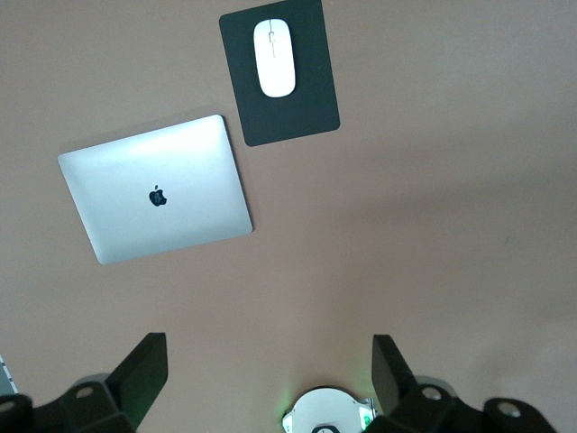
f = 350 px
**Which object, the mouse or the laptop, has the smaller real-world dimensions?**
The mouse

**If the robot picked up the laptop, which horizontal direction would it need to carry it to reach the mouse?**
Right

**Toward the laptop in the image: is the mouse moved up or down?**
Down

